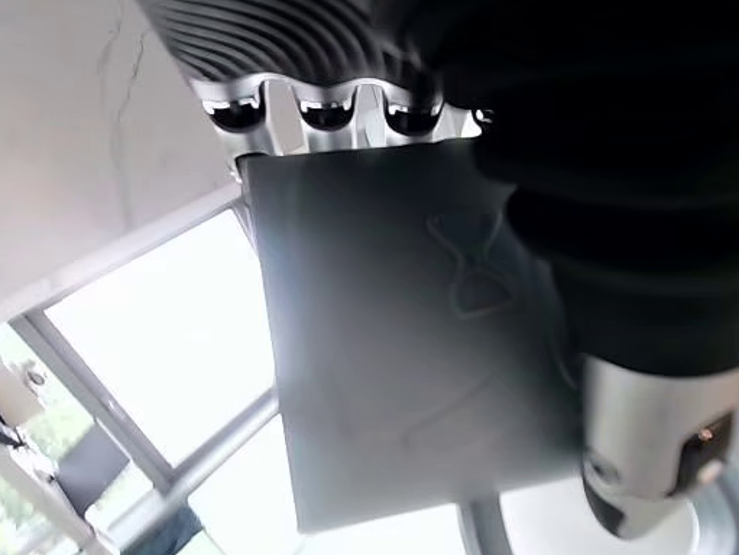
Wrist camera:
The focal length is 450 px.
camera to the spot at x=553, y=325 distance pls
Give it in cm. About 8.8 cm.
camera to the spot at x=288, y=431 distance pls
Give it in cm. About 9.9 cm.
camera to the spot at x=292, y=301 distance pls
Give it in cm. About 9.0 cm.
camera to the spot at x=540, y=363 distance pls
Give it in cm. About 9.2 cm.
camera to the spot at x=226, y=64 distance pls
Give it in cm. About 11.4 cm.
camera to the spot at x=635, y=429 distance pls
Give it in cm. About 7.8 cm.
